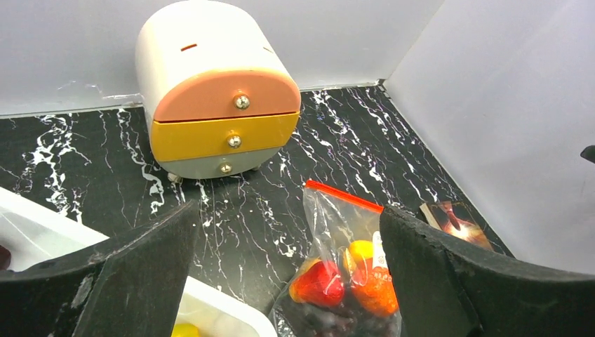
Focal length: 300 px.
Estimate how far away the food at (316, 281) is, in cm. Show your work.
Real size: about 5.5 cm
Opposite edges: (316, 262), (316, 305)
Size in pixels = 305 - 262 = 43 px
Distance from the camera = focal length * real size / size in pixels = 300 * 5.5 / 43 = 38.4 cm
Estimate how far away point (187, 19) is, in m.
0.425
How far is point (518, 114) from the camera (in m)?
0.688
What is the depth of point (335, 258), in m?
0.405
